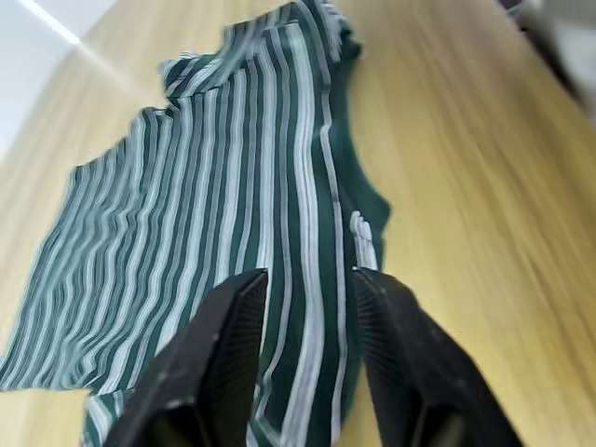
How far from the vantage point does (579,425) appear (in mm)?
104

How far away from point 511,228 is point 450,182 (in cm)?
3.9

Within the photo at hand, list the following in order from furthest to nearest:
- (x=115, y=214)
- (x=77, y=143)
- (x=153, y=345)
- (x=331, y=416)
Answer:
(x=77, y=143)
(x=115, y=214)
(x=153, y=345)
(x=331, y=416)

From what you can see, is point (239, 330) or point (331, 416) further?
point (331, 416)

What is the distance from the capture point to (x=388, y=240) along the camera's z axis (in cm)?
16.0

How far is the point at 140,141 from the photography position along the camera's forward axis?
34.0 centimetres

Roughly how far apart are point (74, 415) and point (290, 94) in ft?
1.023

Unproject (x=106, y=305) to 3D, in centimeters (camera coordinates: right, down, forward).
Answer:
(-17.7, 5.8, 25.6)

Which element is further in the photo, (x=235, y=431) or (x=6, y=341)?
(x=6, y=341)

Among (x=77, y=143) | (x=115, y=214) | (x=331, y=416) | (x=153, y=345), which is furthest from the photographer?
(x=77, y=143)

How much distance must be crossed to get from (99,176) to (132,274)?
7.66 inches

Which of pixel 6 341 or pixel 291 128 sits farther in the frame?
pixel 6 341

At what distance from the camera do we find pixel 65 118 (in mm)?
533

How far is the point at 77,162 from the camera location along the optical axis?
42.7cm

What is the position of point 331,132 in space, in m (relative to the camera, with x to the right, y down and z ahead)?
(0.021, -0.077, 0.197)

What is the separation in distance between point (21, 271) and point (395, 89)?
19.16 inches

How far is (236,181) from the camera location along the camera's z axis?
23.3cm

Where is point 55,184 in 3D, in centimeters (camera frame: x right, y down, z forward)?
(-37.8, -8.8, 43.1)

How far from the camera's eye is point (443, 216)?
0.154 metres

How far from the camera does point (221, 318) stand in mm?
66

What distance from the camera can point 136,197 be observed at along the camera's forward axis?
30.2 centimetres

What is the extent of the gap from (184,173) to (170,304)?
0.130m

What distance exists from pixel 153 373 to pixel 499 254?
15.0 centimetres
